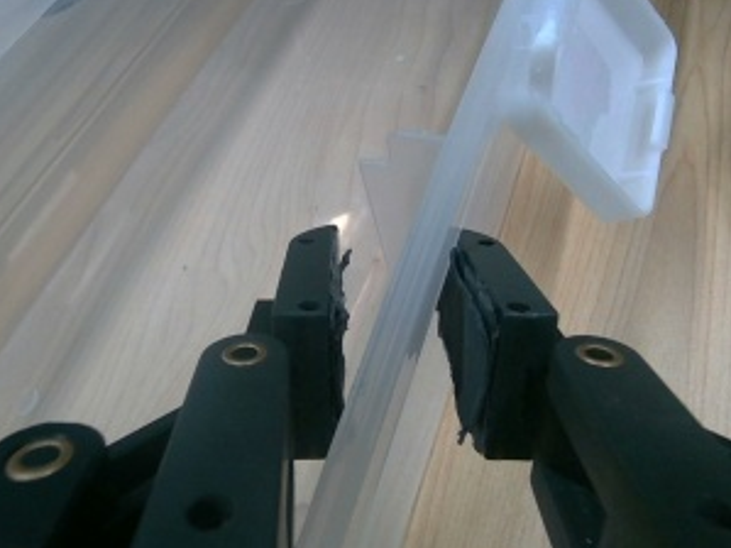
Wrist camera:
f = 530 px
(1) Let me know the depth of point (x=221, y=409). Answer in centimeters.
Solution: ~6.6 centimeters
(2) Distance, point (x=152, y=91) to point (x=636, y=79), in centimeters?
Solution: ~23.6 centimeters
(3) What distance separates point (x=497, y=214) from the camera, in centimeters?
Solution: ~20.3 centimeters
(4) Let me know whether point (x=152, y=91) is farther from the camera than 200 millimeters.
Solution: yes
